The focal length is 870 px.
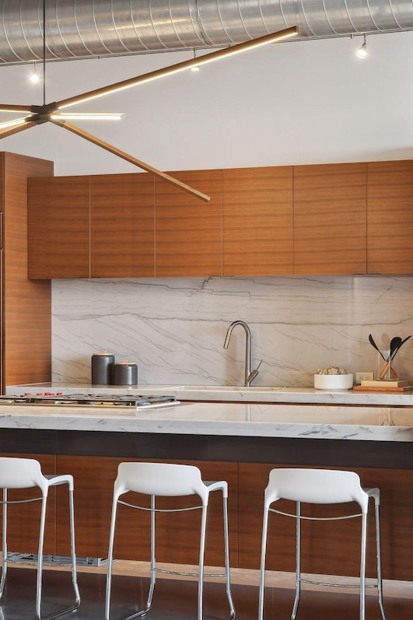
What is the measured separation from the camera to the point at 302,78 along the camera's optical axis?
6119 millimetres

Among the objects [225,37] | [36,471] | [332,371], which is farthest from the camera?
[332,371]

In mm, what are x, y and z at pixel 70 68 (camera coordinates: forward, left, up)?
(6604, 1026, 1823)

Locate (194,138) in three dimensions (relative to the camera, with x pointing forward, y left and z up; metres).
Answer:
(6.37, 0.09, 1.24)

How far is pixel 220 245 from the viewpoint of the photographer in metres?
5.94

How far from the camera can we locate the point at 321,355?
6093mm

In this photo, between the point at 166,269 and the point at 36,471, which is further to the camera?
the point at 166,269

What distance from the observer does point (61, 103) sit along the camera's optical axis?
362cm

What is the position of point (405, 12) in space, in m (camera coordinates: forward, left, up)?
(4.62, -1.04, 1.56)

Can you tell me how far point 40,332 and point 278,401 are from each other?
1.98 meters

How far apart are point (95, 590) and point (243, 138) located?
3.36 meters

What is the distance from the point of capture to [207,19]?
15.9 ft

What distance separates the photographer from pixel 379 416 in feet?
13.3

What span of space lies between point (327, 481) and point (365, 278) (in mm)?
2800

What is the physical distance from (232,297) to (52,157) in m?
1.77

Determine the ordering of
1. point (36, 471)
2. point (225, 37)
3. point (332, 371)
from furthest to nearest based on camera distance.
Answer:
1. point (332, 371)
2. point (225, 37)
3. point (36, 471)

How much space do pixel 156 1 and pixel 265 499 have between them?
286cm

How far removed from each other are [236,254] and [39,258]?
1.47 metres

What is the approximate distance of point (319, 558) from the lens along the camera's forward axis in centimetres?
397

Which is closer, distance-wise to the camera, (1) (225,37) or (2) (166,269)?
(1) (225,37)

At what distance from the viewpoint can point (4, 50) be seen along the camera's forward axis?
17.5 ft

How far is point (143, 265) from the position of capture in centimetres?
611

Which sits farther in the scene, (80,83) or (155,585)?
(80,83)
